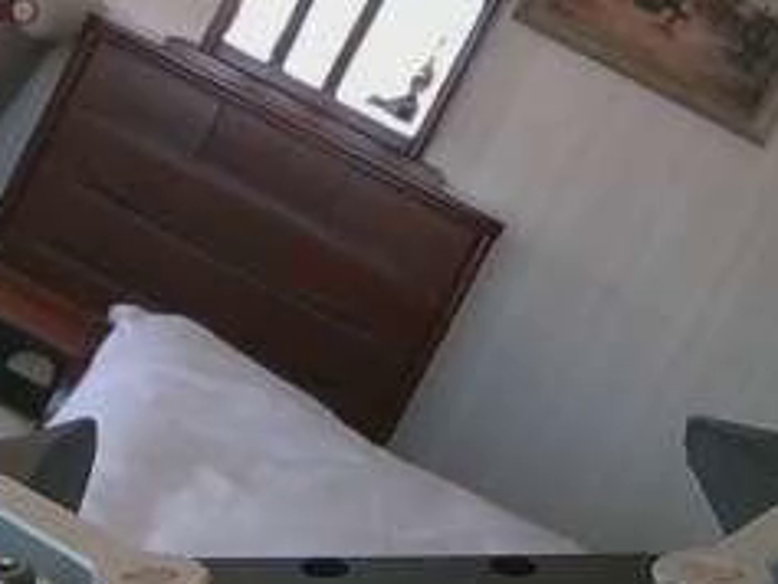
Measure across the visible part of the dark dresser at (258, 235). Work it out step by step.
True span ≈ 113.3 cm
Opposite edges: (41, 127), (446, 329)
Span in the image = sqrt((446 - 41)^2 + (329 - 127)^2) = 453 px
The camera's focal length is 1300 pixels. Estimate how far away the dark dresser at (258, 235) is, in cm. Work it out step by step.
Distance from the camera = focal length * true span / span in the image = 1300 * 113.3 / 453 = 325.1 cm
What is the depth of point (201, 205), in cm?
324.1
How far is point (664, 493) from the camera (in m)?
3.735
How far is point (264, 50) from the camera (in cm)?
364.7
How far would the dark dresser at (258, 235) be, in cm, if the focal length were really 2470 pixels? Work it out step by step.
Distance from the camera = focal length * true span / span in the image = 2470 * 113.3 / 453 = 617.8 cm
